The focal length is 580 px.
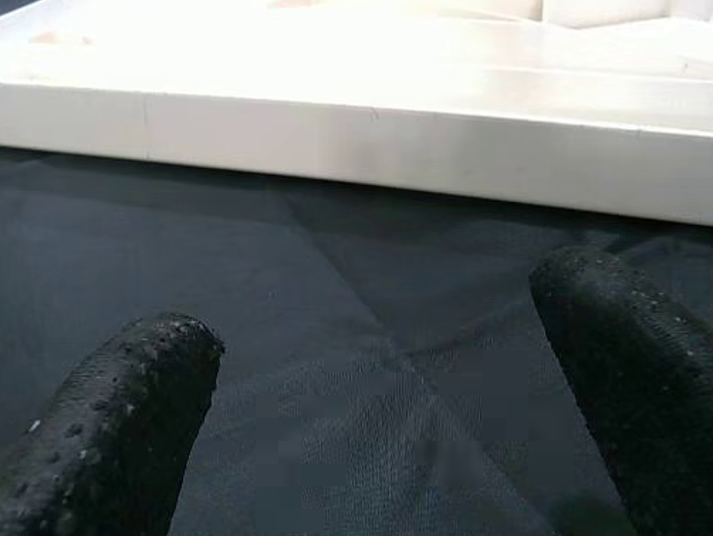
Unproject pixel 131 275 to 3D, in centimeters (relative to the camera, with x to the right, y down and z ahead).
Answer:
(-8.3, 0.3, 20.9)

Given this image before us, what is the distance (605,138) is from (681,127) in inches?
1.56

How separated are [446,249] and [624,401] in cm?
13.9

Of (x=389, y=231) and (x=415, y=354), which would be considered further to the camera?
(x=389, y=231)

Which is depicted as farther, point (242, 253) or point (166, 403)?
point (242, 253)

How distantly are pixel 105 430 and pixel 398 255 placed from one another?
0.155m

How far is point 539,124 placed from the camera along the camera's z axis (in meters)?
0.194

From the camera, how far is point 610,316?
0.260ft

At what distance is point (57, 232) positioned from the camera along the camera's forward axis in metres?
0.229

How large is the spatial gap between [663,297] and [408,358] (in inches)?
4.11

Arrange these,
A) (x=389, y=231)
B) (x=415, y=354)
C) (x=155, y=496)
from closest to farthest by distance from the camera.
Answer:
(x=155, y=496)
(x=415, y=354)
(x=389, y=231)

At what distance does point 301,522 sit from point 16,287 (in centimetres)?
14.1

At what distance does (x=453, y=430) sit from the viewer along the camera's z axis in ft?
0.512

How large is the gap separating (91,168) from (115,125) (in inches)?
1.19

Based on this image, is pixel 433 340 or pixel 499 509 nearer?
pixel 499 509

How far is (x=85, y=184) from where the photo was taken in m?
0.254

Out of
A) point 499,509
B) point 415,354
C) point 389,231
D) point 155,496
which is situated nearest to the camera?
point 155,496

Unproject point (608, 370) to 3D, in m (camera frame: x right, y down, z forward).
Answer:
(0.035, 0.014, 0.079)

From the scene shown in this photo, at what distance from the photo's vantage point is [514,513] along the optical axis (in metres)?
0.137

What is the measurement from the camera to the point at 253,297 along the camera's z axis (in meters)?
0.199

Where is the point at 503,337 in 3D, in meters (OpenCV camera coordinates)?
(0.046, 0.022, 0.180)

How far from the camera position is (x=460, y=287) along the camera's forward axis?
198 mm

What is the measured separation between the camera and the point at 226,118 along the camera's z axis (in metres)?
0.226
